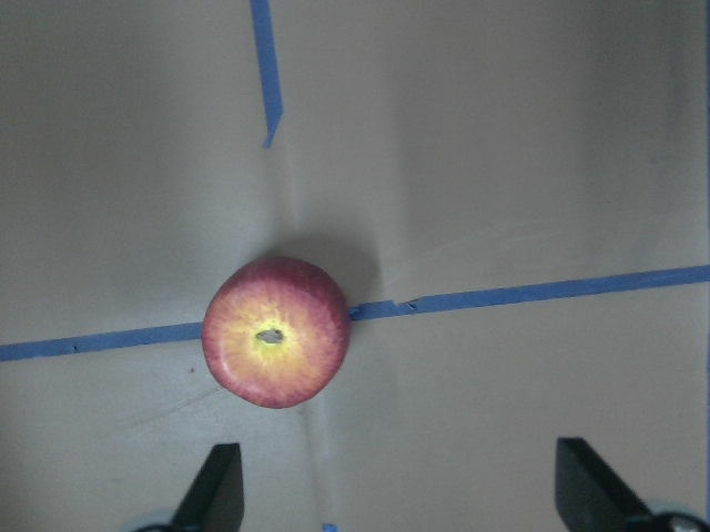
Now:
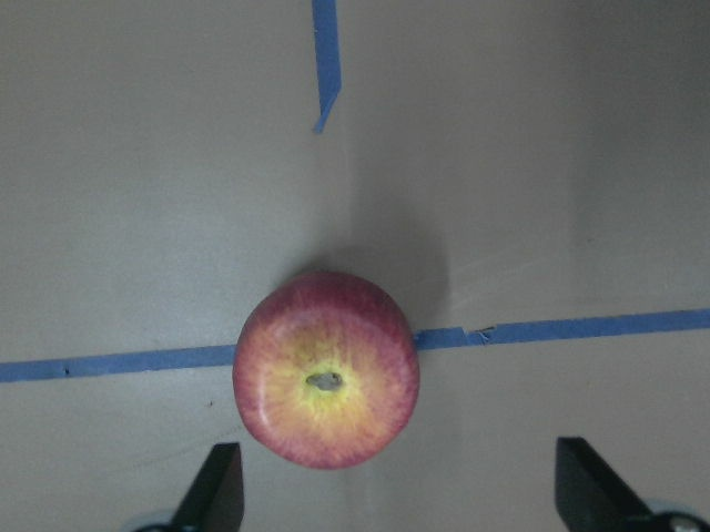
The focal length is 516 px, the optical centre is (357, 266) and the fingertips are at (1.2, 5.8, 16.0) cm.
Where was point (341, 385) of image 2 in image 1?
[282, 339]
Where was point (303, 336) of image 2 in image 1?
[251, 301]
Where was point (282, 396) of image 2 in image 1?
[237, 348]
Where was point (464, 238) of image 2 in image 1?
[389, 229]
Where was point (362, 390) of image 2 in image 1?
[298, 342]
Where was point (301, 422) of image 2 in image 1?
[252, 368]
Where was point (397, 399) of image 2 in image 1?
[326, 348]
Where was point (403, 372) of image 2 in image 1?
[329, 328]
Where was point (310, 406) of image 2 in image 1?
[258, 355]
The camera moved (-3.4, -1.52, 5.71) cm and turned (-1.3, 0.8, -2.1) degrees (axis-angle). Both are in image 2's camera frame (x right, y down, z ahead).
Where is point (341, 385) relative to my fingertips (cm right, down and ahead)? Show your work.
Match in image 1: (282, 339)
Lens distortion: small
With the camera's turn undone = (282, 339) rotated by (1.3, -0.8, 2.1) degrees = (272, 324)
Disparity in x = 272 − 341 = -69 px
Pixels from centre = 272 − 357 = -85 px
Depth = (focal length × move right − pixels from centre × move ahead) ÷ disparity = (516 × (-3.4) − (-85) × 5.71) ÷ (-69) = (-1754.4 − (-485.35)) ÷ (-69) = -1269.05 ÷ (-69) = 18.4 cm
Right of the camera = (x − centre x) × depth ÷ focal length = (341 − 357) × 18.4 ÷ 516 = -0.6 cm
Down from the camera = (y − centre y) × depth ÷ focal length = (385 − 266) × 18.4 ÷ 516 = 4.2 cm
Offset = (right, down, depth) − fingertips = (-0.6, 4.2, 18.4) − (1.2, 5.8, 16.0) = (-1.8, -1.6, 2.4) cm
Between the fingers? no
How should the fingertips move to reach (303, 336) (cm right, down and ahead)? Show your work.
Match in image 1: (251, 301)
Lens distortion: small
With the camera's turn undone = (251, 301) rotated by (1.3, -0.8, 2.1) degrees = (243, 285)
Disparity in x = 243 − 303 = -60 px
Pixels from centre = 243 − 357 = -114 px
Depth = (focal length × move right − pixels from centre × move ahead) ÷ disparity = (516 × (-3.4) − (-114) × 5.71) ÷ (-60) = (-1754.4 − (-650.94)) ÷ (-60) = -1103.46 ÷ (-60) = 18.4 cm
Right of the camera = (x − centre x) × depth ÷ focal length = (303 − 357) × 18.4 ÷ 516 = -1.9 cm
Down from the camera = (y − centre y) × depth ÷ focal length = (336 − 266) × 18.4 ÷ 516 = 2.5 cm
Offset = (right, down, depth) − fingertips = (-1.9, 2.5, 18.4) − (1.2, 5.8, 16.0) = (-3.1, -3.3, 2.4) cm
Between the fingers? no
